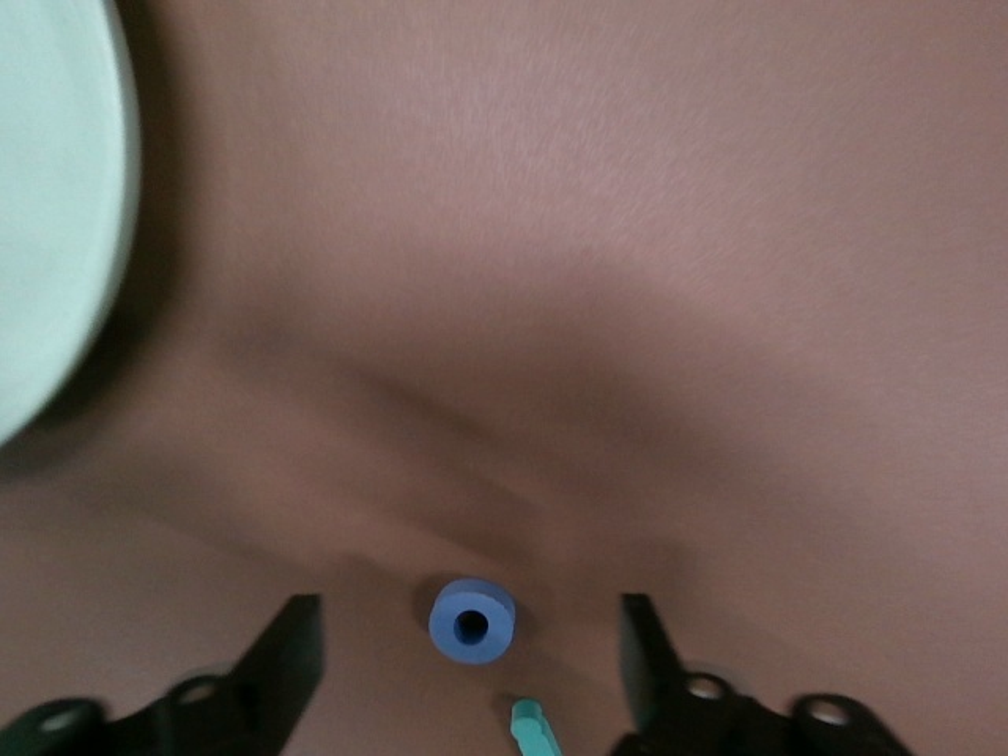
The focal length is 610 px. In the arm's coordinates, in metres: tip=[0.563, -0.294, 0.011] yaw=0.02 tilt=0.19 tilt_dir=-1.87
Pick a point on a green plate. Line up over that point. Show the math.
Green plate: pixel (49, 207)
Spot straight below the gripper: (476, 585)
Gap right in the image ~ -0.108 m
Gap up in the image ~ 0.108 m
Image right, in the arm's axes = (cos(yaw), sin(yaw)) = (cos(0.02), sin(0.02)) = (1.000, 0.020)
Image up, in the arm's axes = (-sin(yaw), cos(yaw)) = (-0.020, 1.000)
Move = gap right * image right + gap up * image up = -0.108 * (1.000, 0.020) + 0.108 * (-0.020, 1.000) = (-0.110, 0.106) m
New position = tip + move = (0.563, -0.294) + (-0.110, 0.106) = (0.453, -0.188) m
Length of the move = sqrt((-0.110)**2 + 0.106**2) = 0.153 m
Lined up before the move (within 0.02 m)? 0.153 >= 0.02, so no
